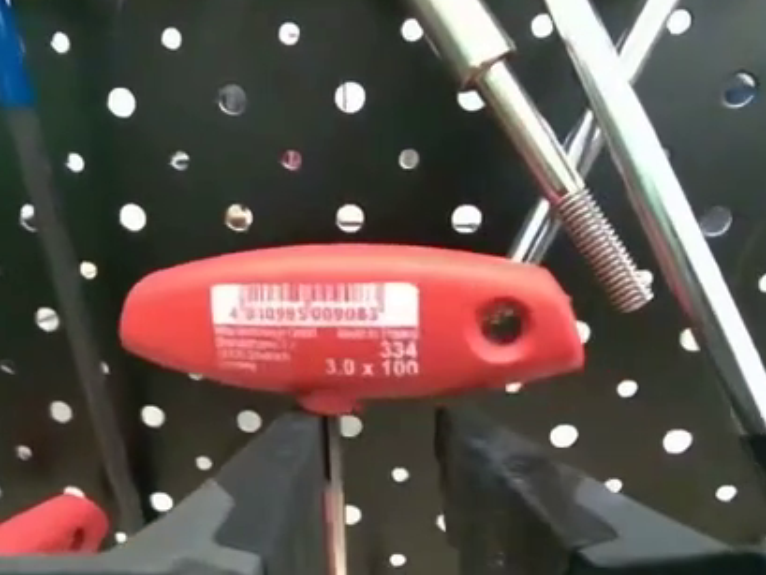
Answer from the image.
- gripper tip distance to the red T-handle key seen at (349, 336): 25 mm
